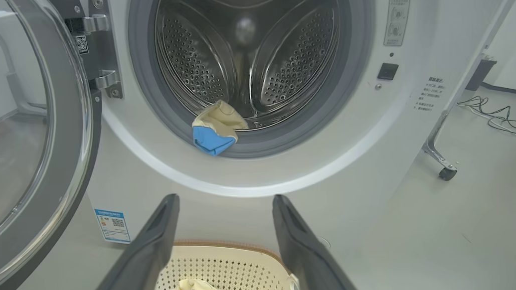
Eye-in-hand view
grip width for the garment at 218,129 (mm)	80
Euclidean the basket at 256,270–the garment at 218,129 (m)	0.29
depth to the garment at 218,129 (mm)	416
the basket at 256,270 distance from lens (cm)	49
